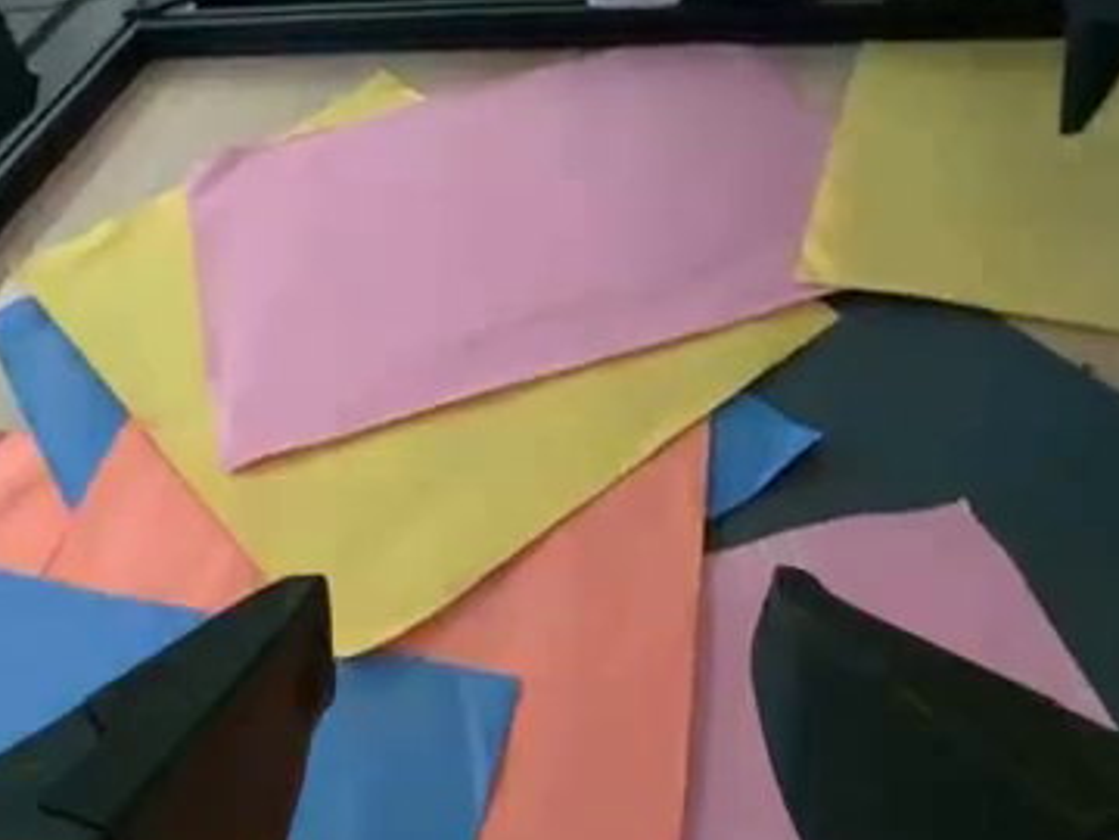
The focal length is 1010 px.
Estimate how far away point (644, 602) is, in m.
0.318
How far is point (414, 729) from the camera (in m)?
0.304
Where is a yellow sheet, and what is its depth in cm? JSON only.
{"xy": [983, 213], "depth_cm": 41.4}
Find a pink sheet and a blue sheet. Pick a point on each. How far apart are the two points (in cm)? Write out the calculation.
Pink sheet: pixel (467, 244), depth ≈ 45.7 cm
Blue sheet: pixel (73, 412), depth ≈ 43.2 cm
Offset in the image plane ≈ 18.7 cm
Depth offset = 45.7 - 43.2 = 2.5 cm
Distance = √(offset in the image plane² + depth offset²) = √(18.7² + 2.5²) = 18.9 cm
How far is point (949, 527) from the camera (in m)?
0.318
